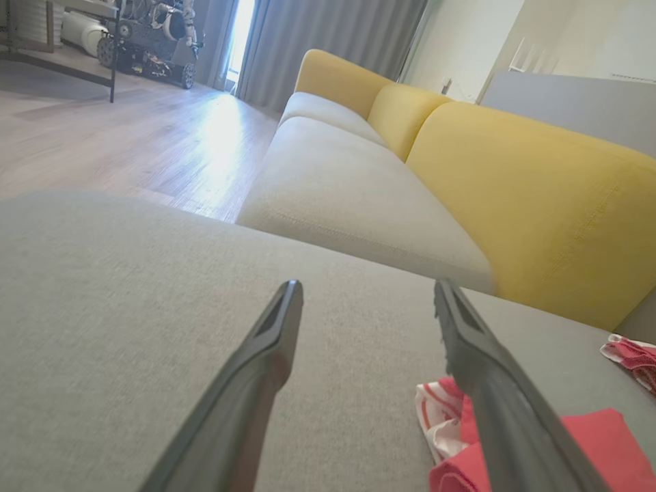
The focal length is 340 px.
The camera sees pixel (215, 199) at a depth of 133.9cm.
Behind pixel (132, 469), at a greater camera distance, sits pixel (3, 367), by 2.7cm.
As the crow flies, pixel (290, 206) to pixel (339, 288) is 30.1cm.
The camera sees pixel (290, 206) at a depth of 63.2cm.
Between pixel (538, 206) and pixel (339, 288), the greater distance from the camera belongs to pixel (538, 206).
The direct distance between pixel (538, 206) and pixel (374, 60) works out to 322.5cm.
